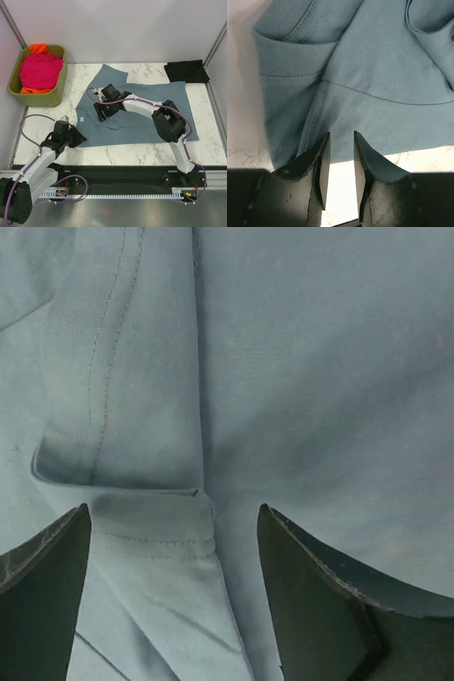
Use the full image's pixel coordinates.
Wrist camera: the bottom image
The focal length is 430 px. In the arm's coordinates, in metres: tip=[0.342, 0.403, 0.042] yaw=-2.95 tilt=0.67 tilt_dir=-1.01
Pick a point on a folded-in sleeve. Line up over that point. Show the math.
Folded-in sleeve: pixel (146, 460)
Going straight down, the gripper lands at: (184, 503)
Error right in the picture ~ -0.015 m
Error up in the picture ~ 0.016 m
Picture right, in the arm's axes = (cos(yaw), sin(yaw)) = (cos(-2.95), sin(-2.95)) = (-0.982, -0.190)
Picture up, in the arm's axes = (-sin(yaw), cos(yaw)) = (0.190, -0.982)
Move = error right * picture right + error up * picture up = -0.015 * (-0.982, -0.190) + 0.016 * (0.190, -0.982) = (0.018, -0.013) m
Target = tip + move = (0.342, 0.403) + (0.018, -0.013) = (0.360, 0.390) m
Distance to move = sqrt(0.018**2 + (-0.013)**2) = 0.022 m
Already lined up (within 0.02 m)? 0.022 >= 0.02, so no
